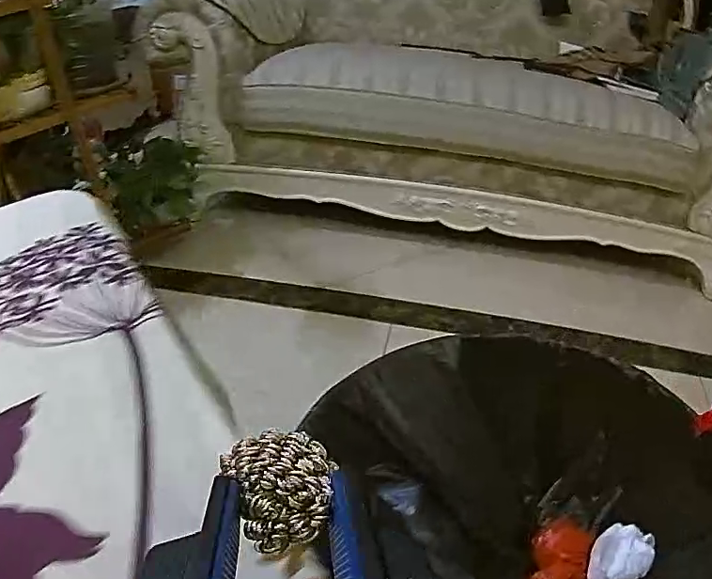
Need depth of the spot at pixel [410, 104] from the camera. 1.39 meters
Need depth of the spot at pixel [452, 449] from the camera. 0.35 meters
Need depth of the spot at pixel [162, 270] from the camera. 1.45 meters
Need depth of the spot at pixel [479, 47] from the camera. 1.82 meters
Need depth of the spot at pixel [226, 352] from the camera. 1.19 meters
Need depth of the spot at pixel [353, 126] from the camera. 1.44 meters
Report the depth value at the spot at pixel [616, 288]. 1.49 meters
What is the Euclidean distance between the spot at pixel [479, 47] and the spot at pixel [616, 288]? 0.92 meters
